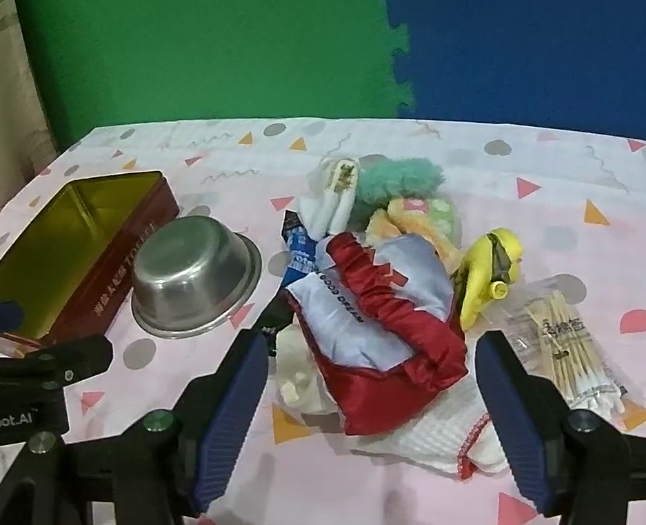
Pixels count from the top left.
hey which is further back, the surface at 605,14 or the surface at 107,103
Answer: surface at 107,103
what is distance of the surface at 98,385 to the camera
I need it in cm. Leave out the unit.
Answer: 30.2
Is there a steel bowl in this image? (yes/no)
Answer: Yes.
